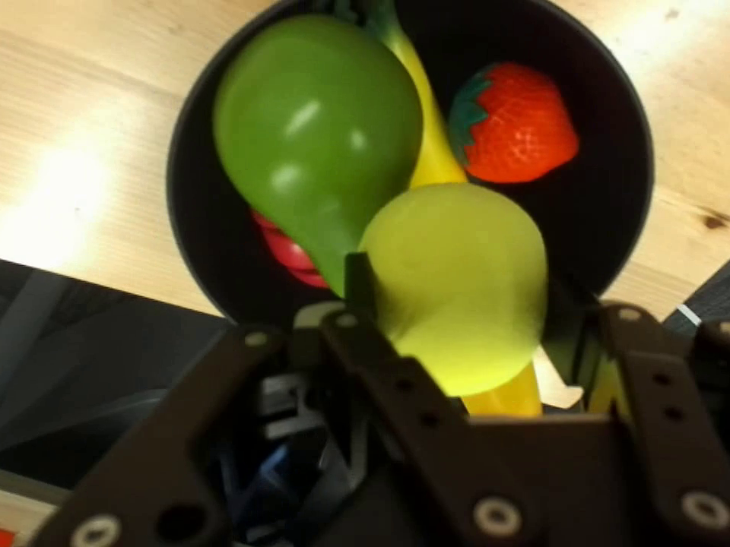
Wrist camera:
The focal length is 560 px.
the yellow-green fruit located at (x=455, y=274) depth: 148 millimeters
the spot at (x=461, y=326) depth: 148 millimeters
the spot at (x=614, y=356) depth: 104 millimeters
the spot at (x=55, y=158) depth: 283 millimeters
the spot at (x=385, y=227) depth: 158 millimeters
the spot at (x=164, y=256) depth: 322 millimeters
